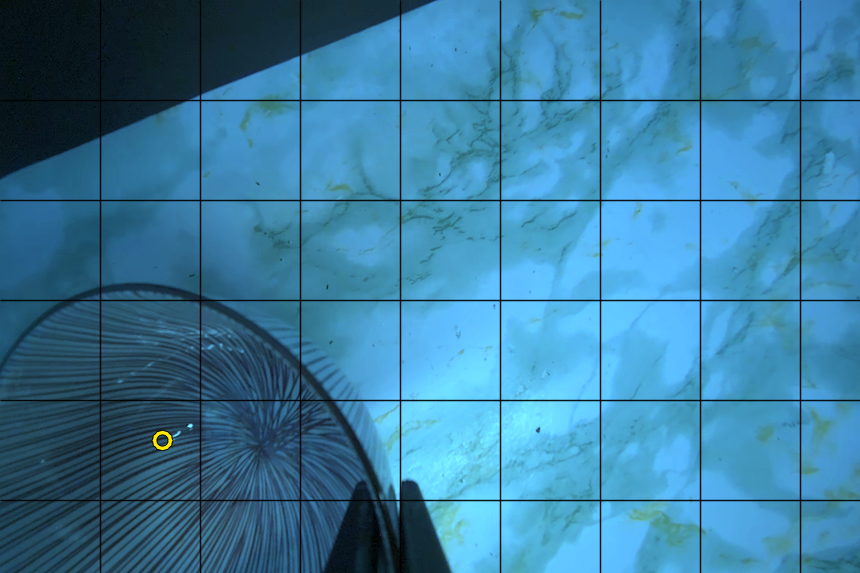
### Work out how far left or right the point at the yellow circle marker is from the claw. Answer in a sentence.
The lateral move that lines the hand up with the point at the yellow circle marker is 8.0 cm left.

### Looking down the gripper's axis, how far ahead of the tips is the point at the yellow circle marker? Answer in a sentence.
For the fingertips to be even with the point at the yellow circle marker, the arm must advance 3.3 cm.

